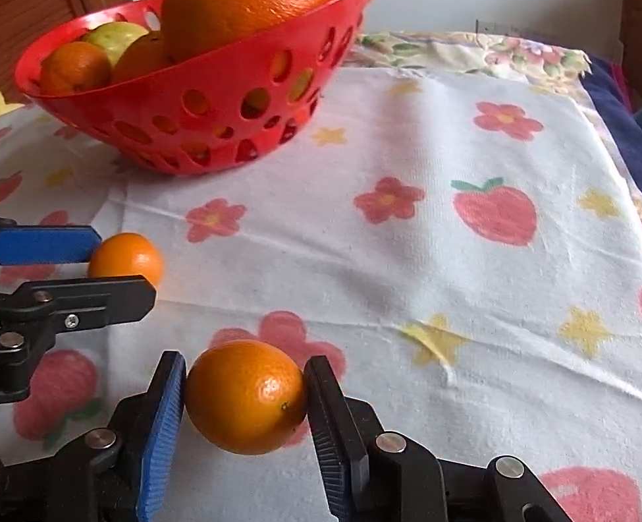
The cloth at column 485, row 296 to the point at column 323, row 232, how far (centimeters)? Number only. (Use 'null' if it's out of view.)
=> 8.3
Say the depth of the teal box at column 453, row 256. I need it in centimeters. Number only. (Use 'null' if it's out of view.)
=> null
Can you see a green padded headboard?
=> No.
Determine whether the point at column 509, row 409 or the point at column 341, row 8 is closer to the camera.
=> point at column 509, row 409
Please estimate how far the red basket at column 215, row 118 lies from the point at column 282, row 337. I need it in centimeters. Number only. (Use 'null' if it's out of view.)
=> 10.5
